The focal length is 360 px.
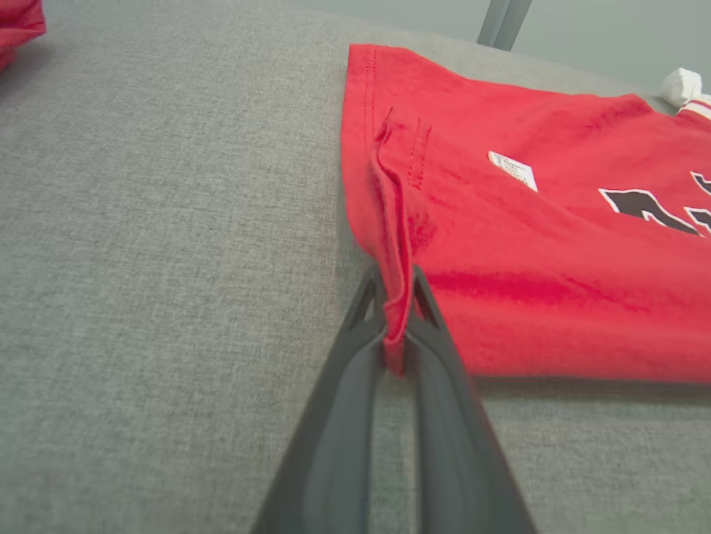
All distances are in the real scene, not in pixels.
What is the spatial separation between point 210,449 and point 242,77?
0.186 meters

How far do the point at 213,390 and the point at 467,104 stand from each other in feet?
0.667

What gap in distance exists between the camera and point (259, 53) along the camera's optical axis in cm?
22.3

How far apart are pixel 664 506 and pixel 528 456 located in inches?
1.90

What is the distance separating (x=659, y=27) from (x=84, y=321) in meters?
0.820

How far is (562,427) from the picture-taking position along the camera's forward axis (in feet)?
0.384

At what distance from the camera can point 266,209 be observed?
0.489ft

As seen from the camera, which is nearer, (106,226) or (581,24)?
(106,226)

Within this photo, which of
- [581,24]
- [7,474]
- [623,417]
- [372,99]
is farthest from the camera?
[581,24]

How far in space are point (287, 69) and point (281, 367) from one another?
0.587ft

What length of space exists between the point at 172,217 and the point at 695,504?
0.209 metres

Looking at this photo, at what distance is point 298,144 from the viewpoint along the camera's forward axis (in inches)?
6.85

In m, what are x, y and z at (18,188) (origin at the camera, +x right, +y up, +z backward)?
(-0.128, 0.030, -0.141)

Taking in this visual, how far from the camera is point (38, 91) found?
0.573ft

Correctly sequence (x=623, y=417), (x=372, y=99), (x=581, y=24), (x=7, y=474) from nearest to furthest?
(x=7, y=474) < (x=623, y=417) < (x=372, y=99) < (x=581, y=24)

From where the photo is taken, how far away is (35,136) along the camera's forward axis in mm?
157

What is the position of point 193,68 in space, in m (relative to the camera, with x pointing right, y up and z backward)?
(-0.090, 0.110, -0.202)

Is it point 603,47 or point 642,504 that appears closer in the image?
point 642,504

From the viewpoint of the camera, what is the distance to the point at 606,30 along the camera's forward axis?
0.538m

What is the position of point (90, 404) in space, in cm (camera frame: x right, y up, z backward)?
(-7.4, -3.9, -10.6)

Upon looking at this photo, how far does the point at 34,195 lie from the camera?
0.140 meters

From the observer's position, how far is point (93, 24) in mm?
223
